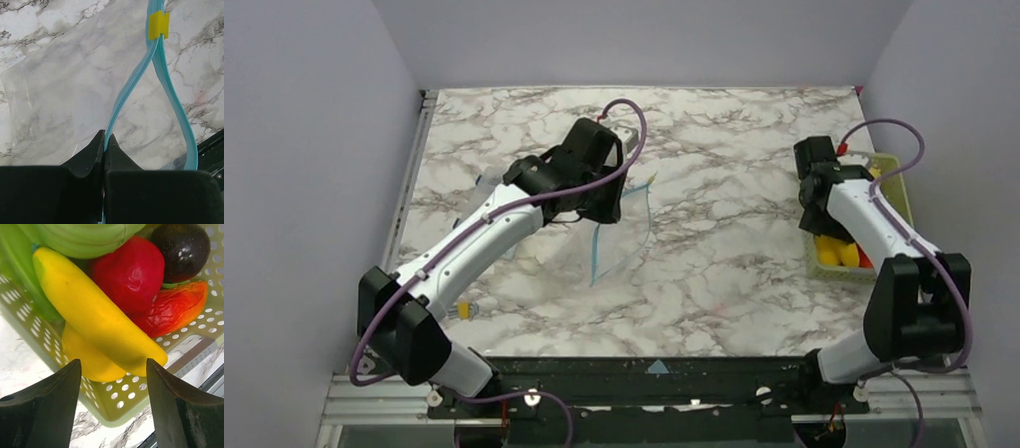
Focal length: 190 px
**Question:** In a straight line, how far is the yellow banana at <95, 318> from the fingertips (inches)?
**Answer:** 1.5 inches.

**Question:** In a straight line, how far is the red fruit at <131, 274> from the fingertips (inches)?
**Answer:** 2.9 inches.

